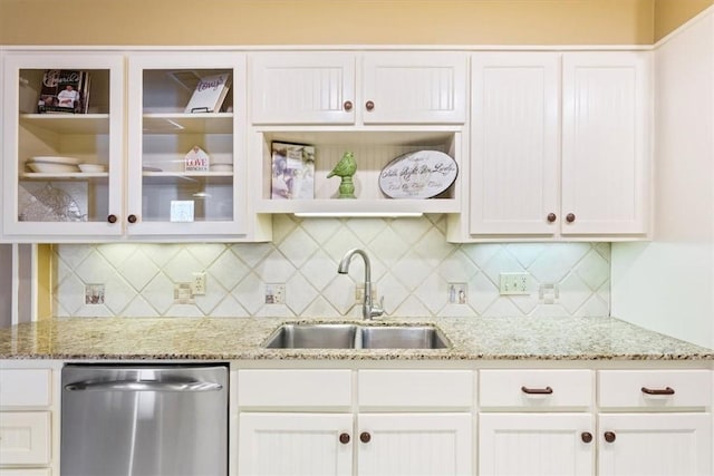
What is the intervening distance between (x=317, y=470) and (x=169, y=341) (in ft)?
2.43

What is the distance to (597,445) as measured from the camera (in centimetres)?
147

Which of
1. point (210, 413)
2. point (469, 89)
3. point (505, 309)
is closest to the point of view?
point (210, 413)

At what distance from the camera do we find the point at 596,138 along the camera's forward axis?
1.76 m

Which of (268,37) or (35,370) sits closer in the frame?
(35,370)

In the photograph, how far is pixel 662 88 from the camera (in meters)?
1.73

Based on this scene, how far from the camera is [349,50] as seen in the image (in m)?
1.78

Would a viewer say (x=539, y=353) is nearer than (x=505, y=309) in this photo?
Yes

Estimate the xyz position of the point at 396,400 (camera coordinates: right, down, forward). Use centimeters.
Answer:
(14, 57, 147)

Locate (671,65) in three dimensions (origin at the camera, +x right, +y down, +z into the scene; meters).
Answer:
(1.26, -0.70, 1.68)

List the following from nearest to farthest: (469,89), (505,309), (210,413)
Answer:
1. (210,413)
2. (469,89)
3. (505,309)

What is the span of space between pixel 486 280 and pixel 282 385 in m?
1.14

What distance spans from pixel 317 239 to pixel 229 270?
0.47 metres

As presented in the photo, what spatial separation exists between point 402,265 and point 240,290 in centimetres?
82

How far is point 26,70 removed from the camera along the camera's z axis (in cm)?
179

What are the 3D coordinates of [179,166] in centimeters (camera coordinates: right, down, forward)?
(-78, -31, 183)

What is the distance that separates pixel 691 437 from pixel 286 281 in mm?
1724

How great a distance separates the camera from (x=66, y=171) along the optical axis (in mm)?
1817

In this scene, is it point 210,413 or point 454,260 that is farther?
point 454,260

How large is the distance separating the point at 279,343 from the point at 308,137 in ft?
3.12

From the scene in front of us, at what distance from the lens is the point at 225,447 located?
4.81 ft

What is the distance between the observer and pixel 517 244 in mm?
2084

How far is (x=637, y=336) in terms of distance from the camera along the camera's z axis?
67.4 inches
